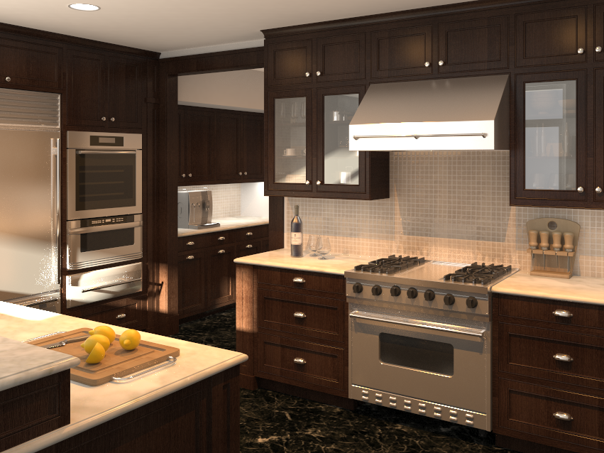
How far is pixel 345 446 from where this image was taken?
12.1 ft

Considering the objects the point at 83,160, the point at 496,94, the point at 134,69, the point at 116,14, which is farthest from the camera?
the point at 134,69

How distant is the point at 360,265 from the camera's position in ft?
13.3

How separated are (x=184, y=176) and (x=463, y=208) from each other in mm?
3193

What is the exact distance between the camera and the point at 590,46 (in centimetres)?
339

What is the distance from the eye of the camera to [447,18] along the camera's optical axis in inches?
150

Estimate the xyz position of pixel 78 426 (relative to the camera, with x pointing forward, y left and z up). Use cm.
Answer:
(177, 60, -53)

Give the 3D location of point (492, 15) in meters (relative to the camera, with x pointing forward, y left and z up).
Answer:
(3.67, -1.15, 1.27)

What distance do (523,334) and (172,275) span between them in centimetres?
339

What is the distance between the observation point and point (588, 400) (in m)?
3.32

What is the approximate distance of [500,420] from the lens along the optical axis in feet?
11.8

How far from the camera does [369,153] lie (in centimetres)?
422

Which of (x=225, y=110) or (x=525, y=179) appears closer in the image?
(x=525, y=179)

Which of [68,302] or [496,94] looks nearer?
[496,94]

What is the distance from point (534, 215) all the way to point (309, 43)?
6.37 ft

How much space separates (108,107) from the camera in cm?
523

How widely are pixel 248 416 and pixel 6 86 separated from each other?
285cm

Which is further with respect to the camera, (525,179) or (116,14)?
(116,14)

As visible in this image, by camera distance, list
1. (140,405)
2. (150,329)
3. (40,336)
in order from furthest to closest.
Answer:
(150,329)
(40,336)
(140,405)

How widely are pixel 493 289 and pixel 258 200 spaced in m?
4.49

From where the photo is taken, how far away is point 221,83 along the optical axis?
249 inches

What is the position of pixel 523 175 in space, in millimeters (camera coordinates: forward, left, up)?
(3672, -1309, 304)

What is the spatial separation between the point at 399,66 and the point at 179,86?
2.55 m
